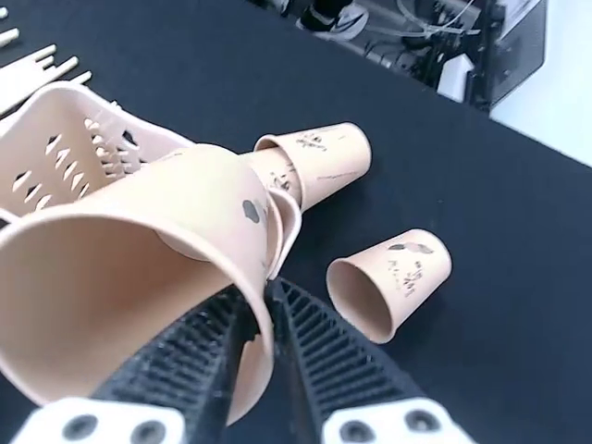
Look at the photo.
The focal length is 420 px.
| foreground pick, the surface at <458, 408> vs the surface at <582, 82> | the surface at <458, 408> |
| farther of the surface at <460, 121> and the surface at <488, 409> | the surface at <460, 121> |
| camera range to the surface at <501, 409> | 35.4 centimetres |
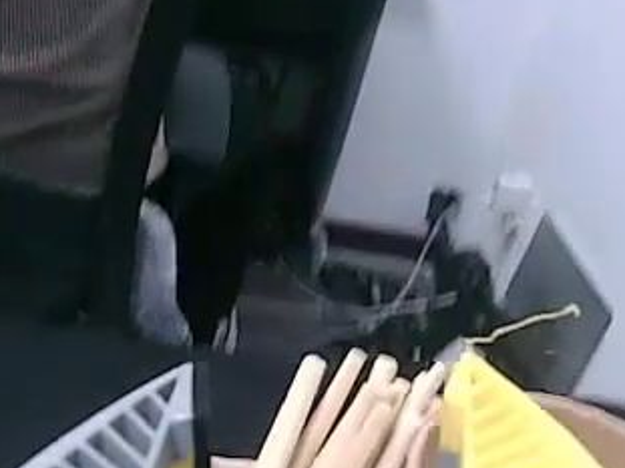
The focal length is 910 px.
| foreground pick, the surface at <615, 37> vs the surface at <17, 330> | the surface at <17, 330> |
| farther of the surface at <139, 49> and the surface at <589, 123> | the surface at <589, 123> |
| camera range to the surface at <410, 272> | 174.9 centimetres |
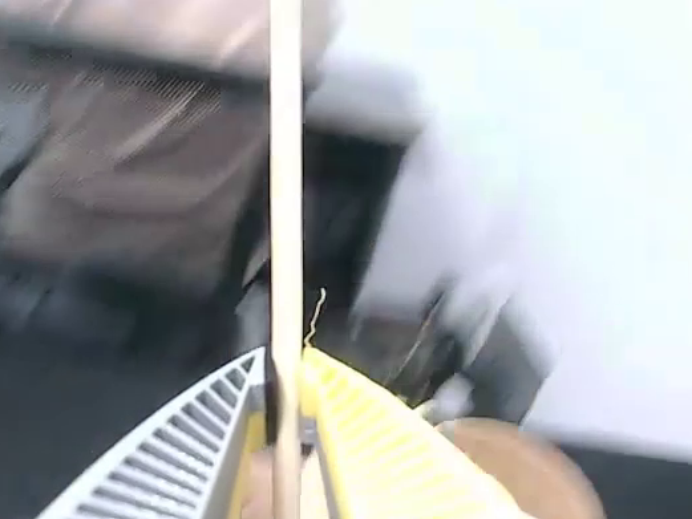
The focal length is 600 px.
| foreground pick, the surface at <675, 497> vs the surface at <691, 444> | the surface at <675, 497> |
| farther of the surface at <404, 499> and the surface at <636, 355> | the surface at <636, 355> |
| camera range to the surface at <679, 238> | 69.4 centimetres |
